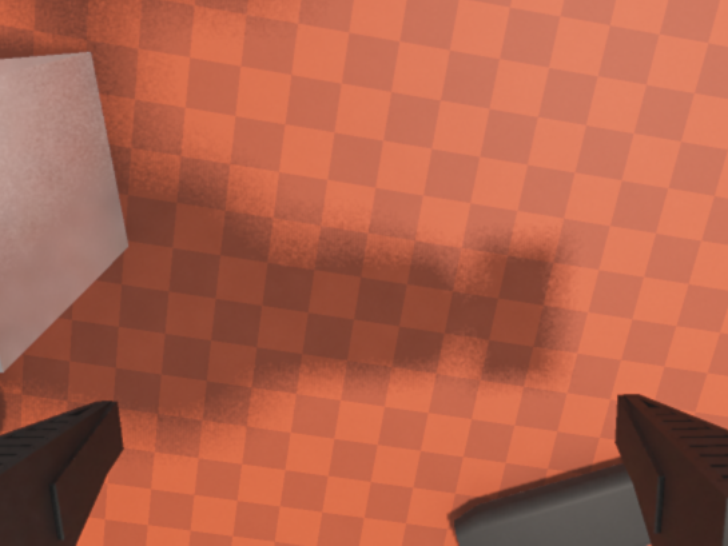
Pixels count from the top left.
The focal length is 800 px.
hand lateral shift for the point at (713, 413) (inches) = 2.8 right
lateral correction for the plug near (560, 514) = right
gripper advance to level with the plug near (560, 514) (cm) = 2.9
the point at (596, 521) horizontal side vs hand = right
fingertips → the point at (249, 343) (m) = 0.043
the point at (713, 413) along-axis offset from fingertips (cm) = 3.6
